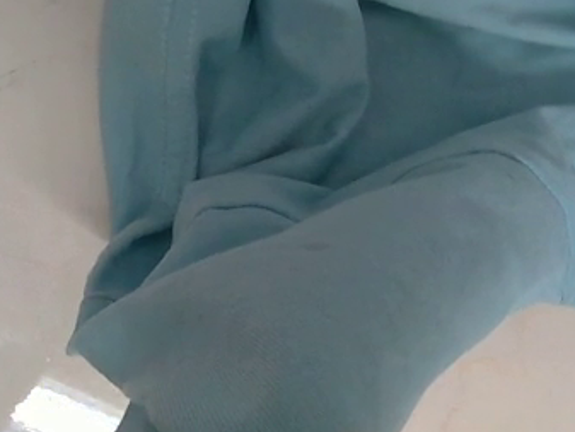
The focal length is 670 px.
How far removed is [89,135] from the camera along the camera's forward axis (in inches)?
8.35

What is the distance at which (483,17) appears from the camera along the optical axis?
8.57 inches

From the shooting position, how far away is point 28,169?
0.21 m

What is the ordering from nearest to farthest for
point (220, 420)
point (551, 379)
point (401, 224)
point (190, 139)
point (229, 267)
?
point (220, 420)
point (229, 267)
point (401, 224)
point (190, 139)
point (551, 379)

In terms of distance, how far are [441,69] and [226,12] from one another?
0.237 ft

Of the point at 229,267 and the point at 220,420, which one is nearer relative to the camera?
the point at 220,420

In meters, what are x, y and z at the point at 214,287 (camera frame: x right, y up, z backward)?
(-0.012, -0.012, -0.112)

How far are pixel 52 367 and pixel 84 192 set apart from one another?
59 mm

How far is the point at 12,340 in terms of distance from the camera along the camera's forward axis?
0.21m

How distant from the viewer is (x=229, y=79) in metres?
0.21

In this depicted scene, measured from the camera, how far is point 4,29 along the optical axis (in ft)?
0.67

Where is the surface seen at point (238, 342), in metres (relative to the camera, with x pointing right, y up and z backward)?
(-0.007, -0.019, -0.098)

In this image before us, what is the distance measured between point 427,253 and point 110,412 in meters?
0.14

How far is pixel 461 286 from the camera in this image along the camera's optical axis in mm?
136

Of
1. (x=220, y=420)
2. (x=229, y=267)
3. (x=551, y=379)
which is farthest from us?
(x=551, y=379)

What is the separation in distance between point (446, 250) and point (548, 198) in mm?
86

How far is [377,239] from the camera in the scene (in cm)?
12.9

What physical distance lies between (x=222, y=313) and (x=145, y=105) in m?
0.11

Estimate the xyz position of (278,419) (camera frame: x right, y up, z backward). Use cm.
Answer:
(-0.1, -2.7, -8.7)

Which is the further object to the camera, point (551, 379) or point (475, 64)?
point (551, 379)

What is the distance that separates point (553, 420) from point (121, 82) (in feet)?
0.66

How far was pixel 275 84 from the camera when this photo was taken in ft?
0.68

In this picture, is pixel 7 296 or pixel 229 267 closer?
pixel 229 267
